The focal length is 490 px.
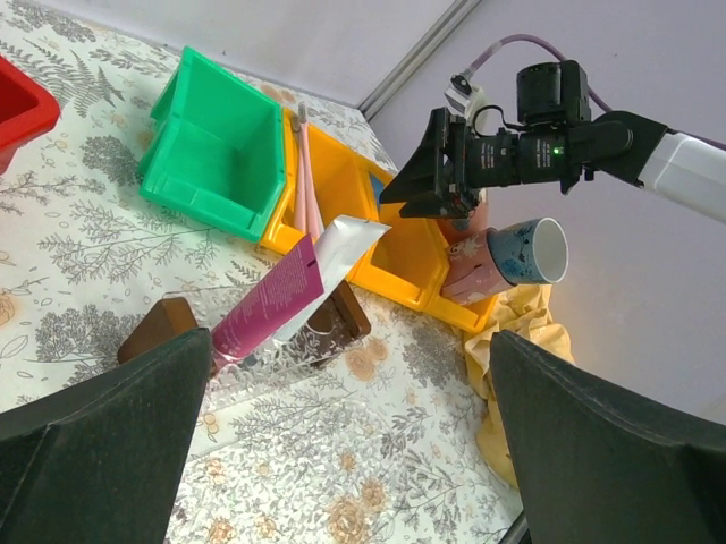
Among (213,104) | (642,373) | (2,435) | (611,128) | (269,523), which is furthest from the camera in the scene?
(642,373)

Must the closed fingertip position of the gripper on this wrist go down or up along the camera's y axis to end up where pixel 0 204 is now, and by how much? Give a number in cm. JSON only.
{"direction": "up", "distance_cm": 7.0}

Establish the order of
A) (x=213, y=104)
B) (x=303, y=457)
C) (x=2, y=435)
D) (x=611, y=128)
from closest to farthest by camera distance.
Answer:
(x=2, y=435), (x=303, y=457), (x=611, y=128), (x=213, y=104)

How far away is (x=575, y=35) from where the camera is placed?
0.793 meters

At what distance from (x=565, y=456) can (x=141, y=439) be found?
8.8 cm

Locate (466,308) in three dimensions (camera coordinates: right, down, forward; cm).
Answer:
(14.3, 5.1, 67.6)

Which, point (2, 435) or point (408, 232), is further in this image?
point (408, 232)

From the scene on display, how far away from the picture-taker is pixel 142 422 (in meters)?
0.102

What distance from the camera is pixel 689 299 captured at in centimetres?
73.1

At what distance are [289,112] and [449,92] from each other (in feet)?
0.627

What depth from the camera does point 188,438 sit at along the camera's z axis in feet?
0.431

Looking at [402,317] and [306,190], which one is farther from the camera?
[402,317]

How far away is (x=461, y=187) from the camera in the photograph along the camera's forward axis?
536mm

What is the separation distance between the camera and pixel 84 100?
473 mm

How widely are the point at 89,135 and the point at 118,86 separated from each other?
9.8cm

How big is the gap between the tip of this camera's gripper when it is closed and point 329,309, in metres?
0.294

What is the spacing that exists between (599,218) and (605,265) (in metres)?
0.078

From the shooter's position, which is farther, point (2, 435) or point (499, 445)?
point (499, 445)

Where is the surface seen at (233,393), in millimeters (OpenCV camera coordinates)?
(-106, 99, 395)

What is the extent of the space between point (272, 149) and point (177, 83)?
11.0 cm

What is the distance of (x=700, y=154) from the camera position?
0.431 meters

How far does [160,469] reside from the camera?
0.366 ft

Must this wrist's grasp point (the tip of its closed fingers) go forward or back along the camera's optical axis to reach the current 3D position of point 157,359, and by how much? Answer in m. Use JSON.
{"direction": "back", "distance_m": 0.036}

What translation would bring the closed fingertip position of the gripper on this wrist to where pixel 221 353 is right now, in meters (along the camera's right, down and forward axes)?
(-0.094, 0.036, 0.187)

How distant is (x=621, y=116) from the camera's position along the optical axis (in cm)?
46.5

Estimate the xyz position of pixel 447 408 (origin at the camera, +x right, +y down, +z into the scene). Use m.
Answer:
(0.103, 0.166, 0.591)

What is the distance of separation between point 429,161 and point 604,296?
43.9cm
